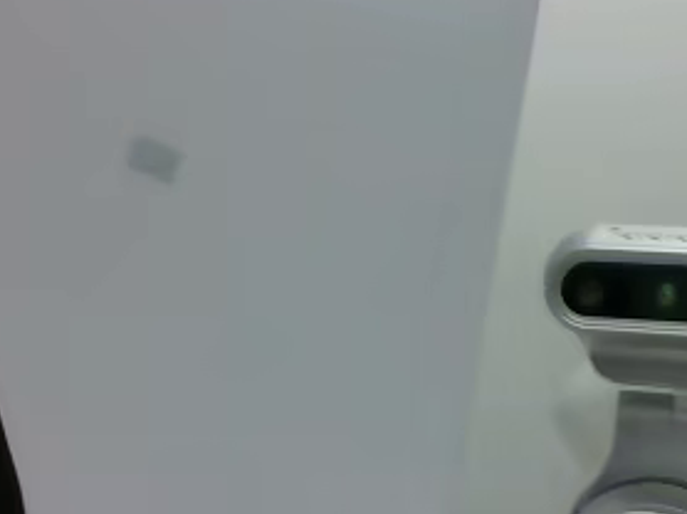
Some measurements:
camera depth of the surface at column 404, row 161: 0.843 m
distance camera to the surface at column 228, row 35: 0.858 m
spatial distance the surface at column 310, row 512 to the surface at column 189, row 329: 0.125 m
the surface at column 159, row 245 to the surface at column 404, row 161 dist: 0.149 m
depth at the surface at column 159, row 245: 0.864 m
